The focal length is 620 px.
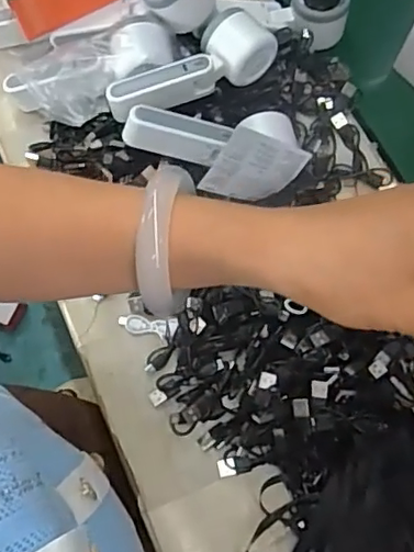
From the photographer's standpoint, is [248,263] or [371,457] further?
[371,457]

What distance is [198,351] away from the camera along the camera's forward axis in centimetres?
54.9

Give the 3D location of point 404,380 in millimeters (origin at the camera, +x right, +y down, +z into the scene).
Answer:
(167, 87, 548)

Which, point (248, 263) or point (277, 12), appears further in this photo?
point (277, 12)

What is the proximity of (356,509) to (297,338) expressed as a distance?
5.30 inches

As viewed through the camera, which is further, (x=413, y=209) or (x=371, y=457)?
(x=371, y=457)

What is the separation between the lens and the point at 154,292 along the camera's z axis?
302 millimetres

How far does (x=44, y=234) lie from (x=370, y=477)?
12.87 inches

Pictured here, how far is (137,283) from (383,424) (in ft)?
0.934

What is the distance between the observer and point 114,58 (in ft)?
1.810

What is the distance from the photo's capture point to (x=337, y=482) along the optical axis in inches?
19.61

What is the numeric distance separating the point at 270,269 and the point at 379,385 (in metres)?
0.296

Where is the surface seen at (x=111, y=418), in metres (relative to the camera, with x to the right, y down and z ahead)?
(-0.081, 0.119, 0.525)

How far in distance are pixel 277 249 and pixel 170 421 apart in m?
0.295

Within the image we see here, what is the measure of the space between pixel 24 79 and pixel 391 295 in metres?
0.440

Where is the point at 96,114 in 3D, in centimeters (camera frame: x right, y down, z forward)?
(-10.5, -15.3, 56.9)

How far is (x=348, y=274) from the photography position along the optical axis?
26.7cm

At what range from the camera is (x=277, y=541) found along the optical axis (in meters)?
0.510

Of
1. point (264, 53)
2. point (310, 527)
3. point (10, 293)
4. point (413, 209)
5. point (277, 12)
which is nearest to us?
point (413, 209)

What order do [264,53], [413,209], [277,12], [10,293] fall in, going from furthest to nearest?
1. [277,12]
2. [264,53]
3. [10,293]
4. [413,209]

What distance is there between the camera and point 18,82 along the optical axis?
0.575 m

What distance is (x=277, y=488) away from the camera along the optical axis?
51.5 centimetres

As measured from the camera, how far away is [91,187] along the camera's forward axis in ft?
0.986
